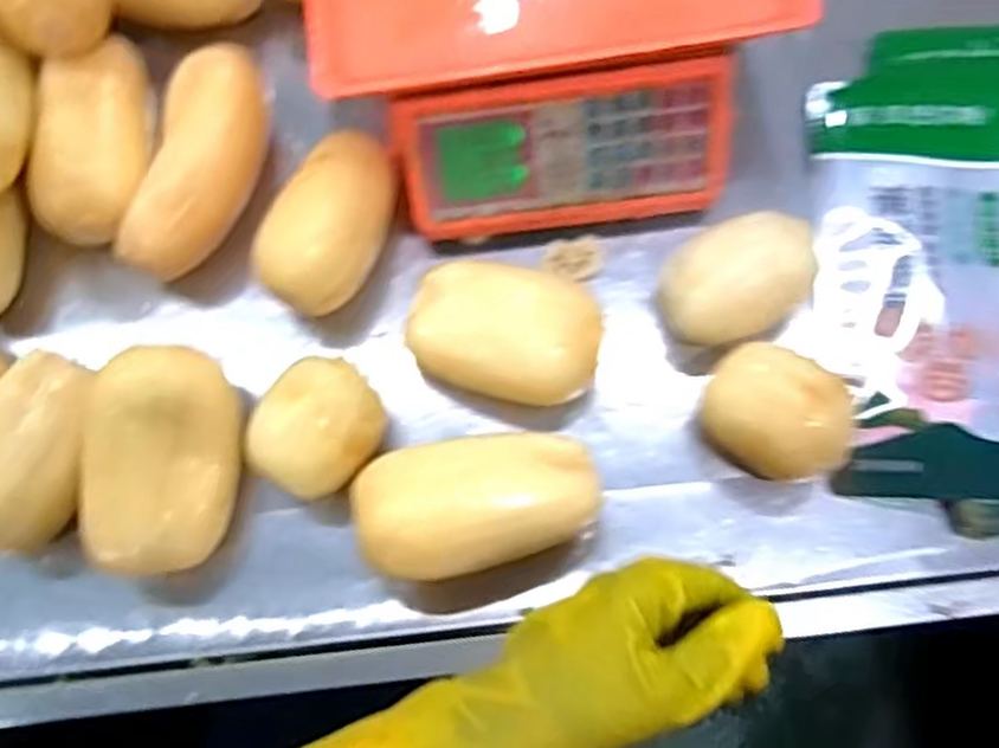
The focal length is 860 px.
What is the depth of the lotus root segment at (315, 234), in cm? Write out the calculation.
Edges: (380, 141), (280, 300)
Physical size ≈ 12.7 cm
Size in the image = √((380 - 280)² + (300 - 141)²) = 188 px
Distance = focal length · physical size / size in the image = 860 · 12.7 / 188 = 58.1 cm
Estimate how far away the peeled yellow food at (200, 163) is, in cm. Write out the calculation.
Edges: (243, 46), (161, 281)
Physical size ≈ 17.2 cm
Size in the image = √((243 - 161)² + (281 - 46)²) = 249 px
Distance = focal length · physical size / size in the image = 860 · 17.2 / 249 = 59.4 cm
